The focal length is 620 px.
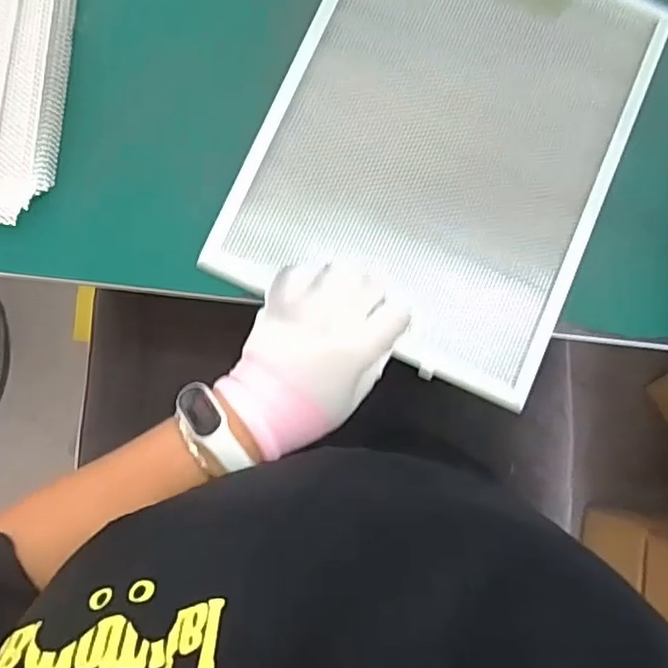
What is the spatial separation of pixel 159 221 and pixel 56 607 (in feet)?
0.917

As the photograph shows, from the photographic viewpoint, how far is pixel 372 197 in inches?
18.50

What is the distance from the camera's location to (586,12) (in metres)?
0.497

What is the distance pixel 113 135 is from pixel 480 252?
287mm

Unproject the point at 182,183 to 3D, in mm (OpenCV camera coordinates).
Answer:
(-114, -113, 454)

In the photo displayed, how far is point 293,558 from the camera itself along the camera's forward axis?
0.290m

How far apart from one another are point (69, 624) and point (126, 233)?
28.0cm

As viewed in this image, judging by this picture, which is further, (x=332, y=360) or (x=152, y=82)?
(x=152, y=82)

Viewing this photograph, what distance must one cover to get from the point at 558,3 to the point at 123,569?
506 millimetres

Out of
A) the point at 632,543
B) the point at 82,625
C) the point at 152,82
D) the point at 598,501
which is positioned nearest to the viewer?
the point at 82,625

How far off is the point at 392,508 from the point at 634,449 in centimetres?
103.3

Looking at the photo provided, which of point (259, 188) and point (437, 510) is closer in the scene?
point (437, 510)

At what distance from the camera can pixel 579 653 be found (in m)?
0.271

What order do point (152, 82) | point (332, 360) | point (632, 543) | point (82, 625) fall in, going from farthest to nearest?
point (632, 543) → point (152, 82) → point (332, 360) → point (82, 625)

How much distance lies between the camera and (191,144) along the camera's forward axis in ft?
1.485

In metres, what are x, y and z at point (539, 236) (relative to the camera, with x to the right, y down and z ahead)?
(0.154, -0.074, 0.478)

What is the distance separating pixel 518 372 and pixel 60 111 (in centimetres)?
38.9

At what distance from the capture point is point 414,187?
1.558 ft

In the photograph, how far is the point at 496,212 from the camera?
0.481 m

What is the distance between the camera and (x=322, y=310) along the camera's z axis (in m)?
0.402

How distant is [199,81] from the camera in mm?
450

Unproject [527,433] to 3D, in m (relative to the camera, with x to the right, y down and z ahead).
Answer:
(0.187, 0.096, 0.629)
